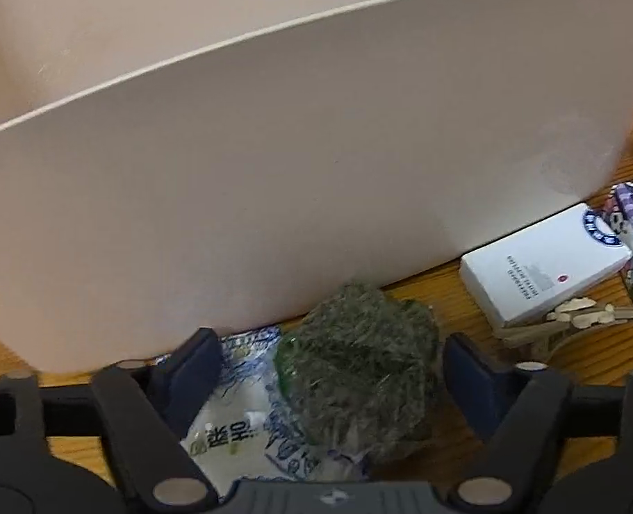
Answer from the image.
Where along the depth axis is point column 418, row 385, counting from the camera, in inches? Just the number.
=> 5.7
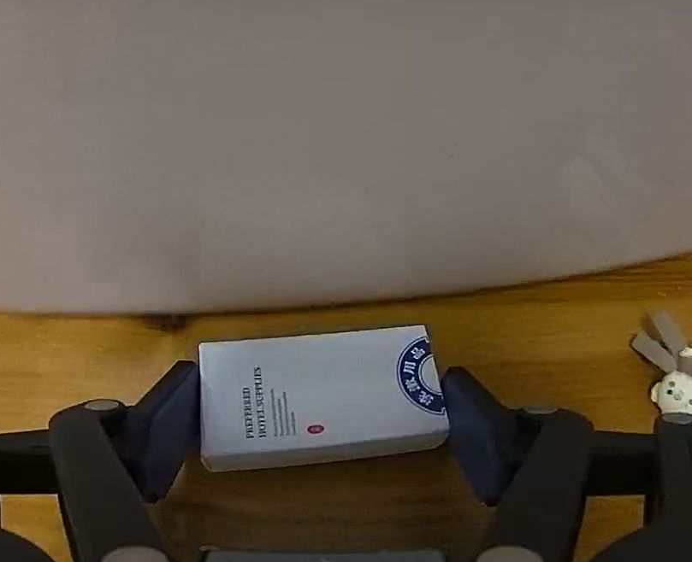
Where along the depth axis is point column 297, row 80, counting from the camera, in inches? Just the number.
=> 4.2
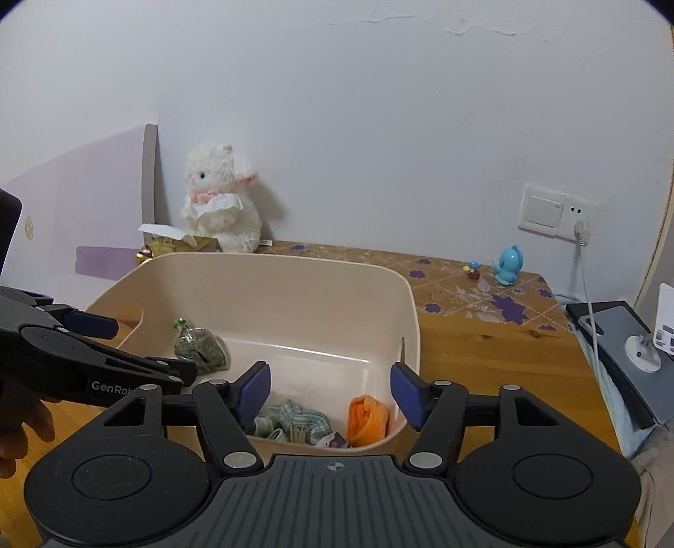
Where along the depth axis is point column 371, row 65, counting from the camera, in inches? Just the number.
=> 17.2
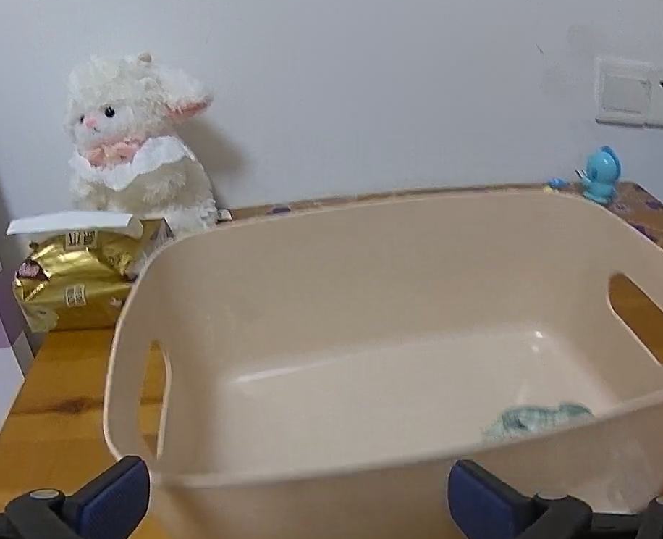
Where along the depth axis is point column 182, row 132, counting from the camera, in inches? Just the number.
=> 24.3
